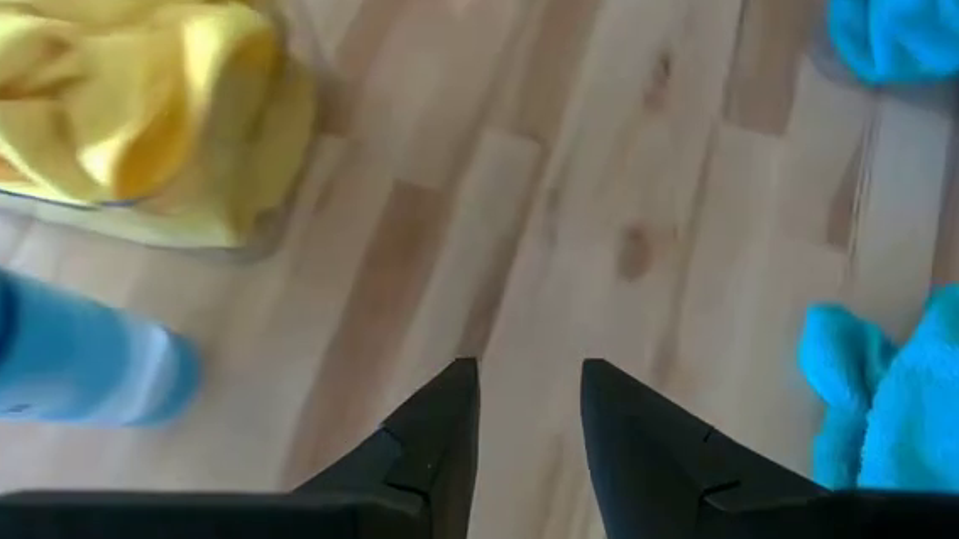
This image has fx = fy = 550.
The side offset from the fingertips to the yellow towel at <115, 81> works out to 18.9 cm to the left.
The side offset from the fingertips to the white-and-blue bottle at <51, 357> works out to 18.1 cm to the left.
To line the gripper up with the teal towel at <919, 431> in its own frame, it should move 16.2 cm to the right and 7.1 cm down.
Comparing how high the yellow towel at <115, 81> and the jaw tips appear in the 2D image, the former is higher.
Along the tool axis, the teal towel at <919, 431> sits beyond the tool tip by 8.8 cm.
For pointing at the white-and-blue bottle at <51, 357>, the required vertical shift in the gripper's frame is down.
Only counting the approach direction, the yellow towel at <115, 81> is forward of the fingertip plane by 18.3 cm.
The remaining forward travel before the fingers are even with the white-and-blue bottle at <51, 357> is 9.4 cm.
